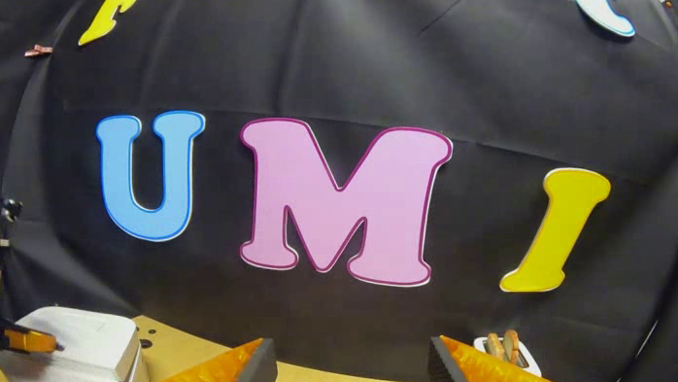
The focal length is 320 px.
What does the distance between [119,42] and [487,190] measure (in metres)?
0.863

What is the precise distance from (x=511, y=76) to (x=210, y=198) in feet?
2.006

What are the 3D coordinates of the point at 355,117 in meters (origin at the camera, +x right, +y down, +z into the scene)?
(0.026, -0.140, 0.504)

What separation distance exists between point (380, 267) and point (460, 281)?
0.163 metres

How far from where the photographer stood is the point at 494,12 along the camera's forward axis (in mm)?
454

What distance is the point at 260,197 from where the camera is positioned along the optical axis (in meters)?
0.535

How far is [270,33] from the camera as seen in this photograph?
1.684ft

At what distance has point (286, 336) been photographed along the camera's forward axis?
626 mm

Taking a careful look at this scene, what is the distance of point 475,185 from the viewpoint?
1.611 feet

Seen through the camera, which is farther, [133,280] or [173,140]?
[133,280]

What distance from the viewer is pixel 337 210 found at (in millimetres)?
518

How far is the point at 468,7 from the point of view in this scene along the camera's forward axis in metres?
0.463

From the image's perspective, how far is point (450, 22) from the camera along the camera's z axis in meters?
0.474

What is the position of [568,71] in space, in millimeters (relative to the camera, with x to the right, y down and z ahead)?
(435, -270, 436)

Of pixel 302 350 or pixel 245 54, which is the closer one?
pixel 245 54

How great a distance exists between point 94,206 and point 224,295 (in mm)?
426

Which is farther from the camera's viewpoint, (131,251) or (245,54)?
(131,251)

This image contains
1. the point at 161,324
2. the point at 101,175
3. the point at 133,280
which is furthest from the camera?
the point at 161,324

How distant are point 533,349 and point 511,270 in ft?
0.922

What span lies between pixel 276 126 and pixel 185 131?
0.618 feet

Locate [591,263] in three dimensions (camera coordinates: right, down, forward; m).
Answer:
(0.541, 0.166, 0.489)

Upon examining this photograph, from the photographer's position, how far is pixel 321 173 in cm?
51.1

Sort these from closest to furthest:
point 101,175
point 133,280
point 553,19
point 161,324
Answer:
point 553,19 < point 101,175 < point 133,280 < point 161,324
